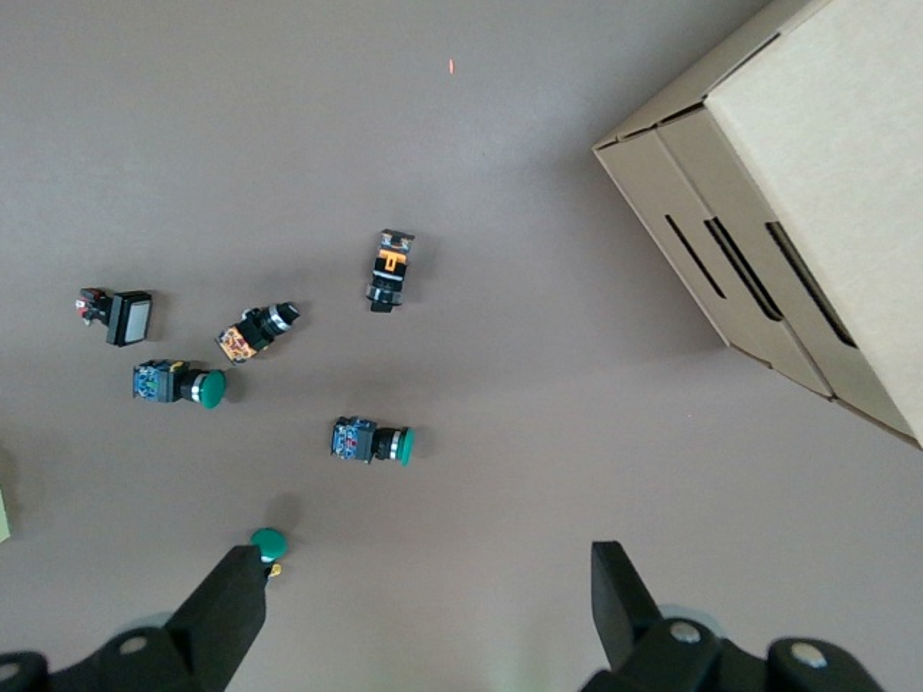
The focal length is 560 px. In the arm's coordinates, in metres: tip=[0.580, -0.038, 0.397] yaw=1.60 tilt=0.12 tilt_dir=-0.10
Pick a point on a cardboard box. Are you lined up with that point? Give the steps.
Cardboard box: pixel (770, 172)
Spot straight below the gripper: (456, 312)
Offset right in the image ≈ 0.165 m
Offset up in the image ≈ 0.115 m
Image right, in the arm's axes = (cos(yaw), sin(yaw)) = (cos(1.60), sin(1.60)) = (-0.029, 1.000)
Image up, in the arm's axes = (-sin(yaw), cos(yaw)) = (-1.000, -0.029)
Move = offset right × image right + offset up × image up = 0.165 × (-0.029, 1.000) + 0.115 × (-1.000, -0.029) = (-0.120, 0.162) m
Goal = tip + move = (0.580, -0.038) + (-0.120, 0.162) = (0.460, 0.124) m
Length of the move = √((-0.120)² + 0.162²) = 0.202 m
Lined up (within 0.02 m)? 0.202 ≥ 0.02, so no
